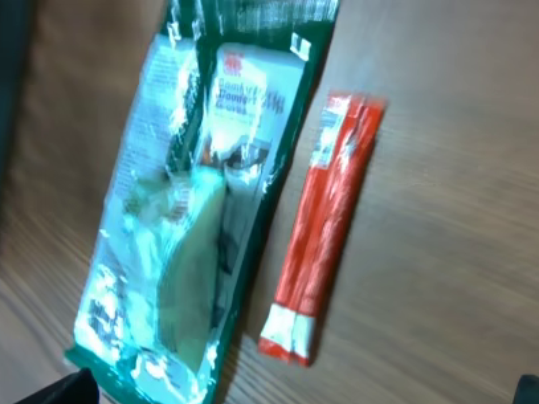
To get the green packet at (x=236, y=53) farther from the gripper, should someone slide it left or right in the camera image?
left

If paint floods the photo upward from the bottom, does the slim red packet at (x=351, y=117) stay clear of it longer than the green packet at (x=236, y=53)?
no

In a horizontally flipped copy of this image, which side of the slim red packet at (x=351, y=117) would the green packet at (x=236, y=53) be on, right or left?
right

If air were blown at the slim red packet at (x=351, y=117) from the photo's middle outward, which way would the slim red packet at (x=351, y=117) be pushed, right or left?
right

